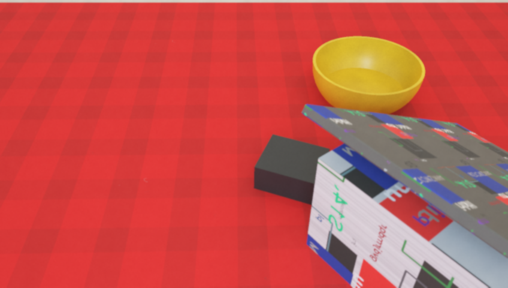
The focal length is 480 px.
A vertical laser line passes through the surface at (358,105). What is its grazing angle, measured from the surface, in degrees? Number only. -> 16
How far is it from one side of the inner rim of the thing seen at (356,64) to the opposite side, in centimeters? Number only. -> 7.6
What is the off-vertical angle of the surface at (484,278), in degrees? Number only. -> 90
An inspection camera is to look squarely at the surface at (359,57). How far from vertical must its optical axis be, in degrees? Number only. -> 65
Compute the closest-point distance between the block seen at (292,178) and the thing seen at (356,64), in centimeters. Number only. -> 5.4
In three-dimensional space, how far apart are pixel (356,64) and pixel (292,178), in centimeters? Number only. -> 15.7
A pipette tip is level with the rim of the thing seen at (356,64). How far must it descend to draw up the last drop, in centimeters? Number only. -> 2.3
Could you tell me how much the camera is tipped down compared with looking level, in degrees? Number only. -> 41
